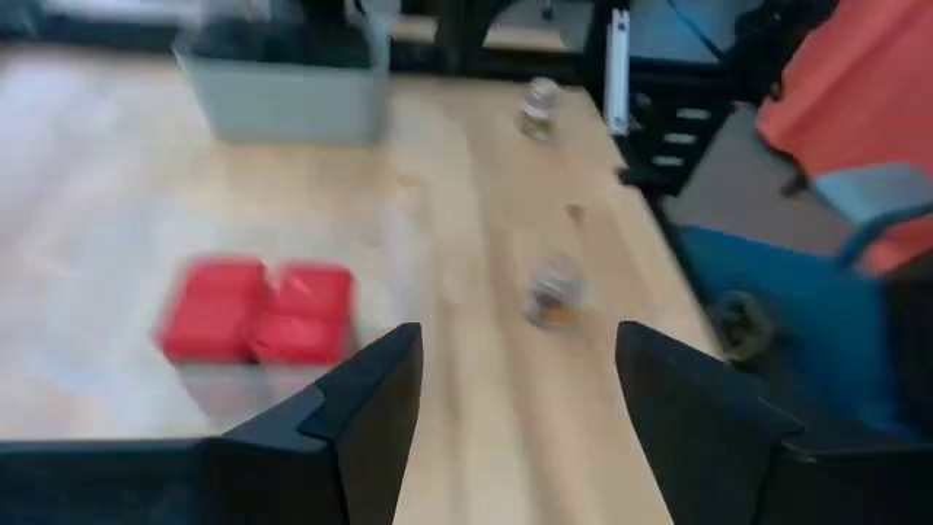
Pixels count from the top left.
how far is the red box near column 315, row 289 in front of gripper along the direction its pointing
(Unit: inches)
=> 6.2 inches
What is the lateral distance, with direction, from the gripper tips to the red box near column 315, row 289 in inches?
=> left 4.0 inches
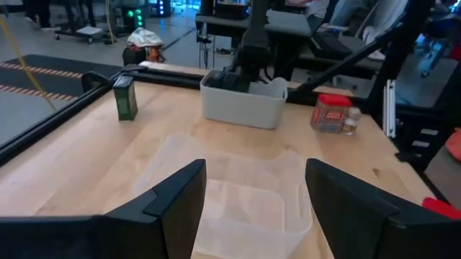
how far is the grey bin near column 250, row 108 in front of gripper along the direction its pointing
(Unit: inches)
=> 15.8 inches
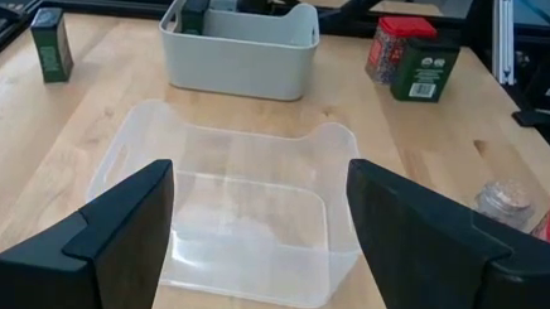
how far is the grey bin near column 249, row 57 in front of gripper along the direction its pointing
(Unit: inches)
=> 15.0 inches
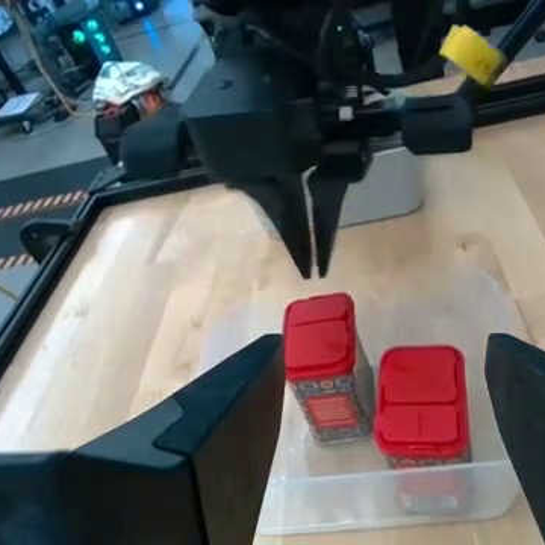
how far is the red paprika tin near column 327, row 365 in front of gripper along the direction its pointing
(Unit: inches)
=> 5.9 inches
